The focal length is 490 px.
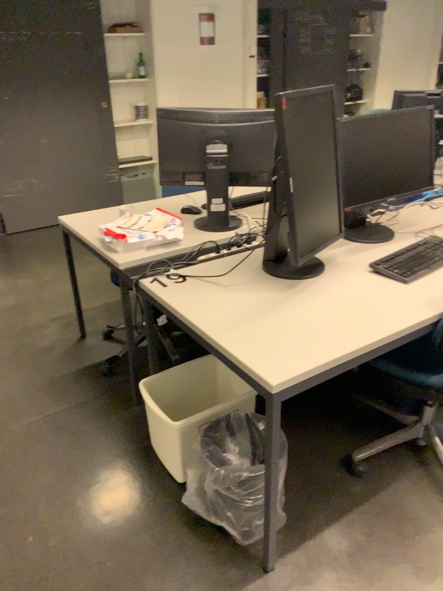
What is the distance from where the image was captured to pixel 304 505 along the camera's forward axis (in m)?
1.77

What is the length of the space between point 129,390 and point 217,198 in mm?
1020

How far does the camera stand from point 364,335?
1.46 meters

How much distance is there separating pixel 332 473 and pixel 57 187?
3828 mm

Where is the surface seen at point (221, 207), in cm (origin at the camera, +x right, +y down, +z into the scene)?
(0, -41, 245)

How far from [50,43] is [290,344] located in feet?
13.1

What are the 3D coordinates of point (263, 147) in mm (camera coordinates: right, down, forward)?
(201, -667, 2307)

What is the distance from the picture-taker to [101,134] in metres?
4.89

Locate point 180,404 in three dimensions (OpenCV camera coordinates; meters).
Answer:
(-0.17, 0.48, 2.02)

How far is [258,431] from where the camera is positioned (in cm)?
180

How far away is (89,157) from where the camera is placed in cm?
484

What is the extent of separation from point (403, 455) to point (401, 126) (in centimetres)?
137

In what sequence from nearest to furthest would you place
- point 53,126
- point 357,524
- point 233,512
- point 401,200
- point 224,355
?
1. point 224,355
2. point 233,512
3. point 357,524
4. point 401,200
5. point 53,126

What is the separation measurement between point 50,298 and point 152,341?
139 centimetres

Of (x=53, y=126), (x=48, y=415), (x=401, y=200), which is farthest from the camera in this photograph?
(x=53, y=126)

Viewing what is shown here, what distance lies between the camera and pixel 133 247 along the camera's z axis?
6.84ft

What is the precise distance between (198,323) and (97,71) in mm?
3895

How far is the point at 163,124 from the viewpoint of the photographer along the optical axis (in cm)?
225

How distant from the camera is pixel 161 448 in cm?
186

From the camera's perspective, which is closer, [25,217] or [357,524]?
[357,524]

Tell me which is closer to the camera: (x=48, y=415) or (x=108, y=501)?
(x=108, y=501)

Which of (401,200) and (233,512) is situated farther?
(401,200)

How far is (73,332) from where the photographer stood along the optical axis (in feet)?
9.63
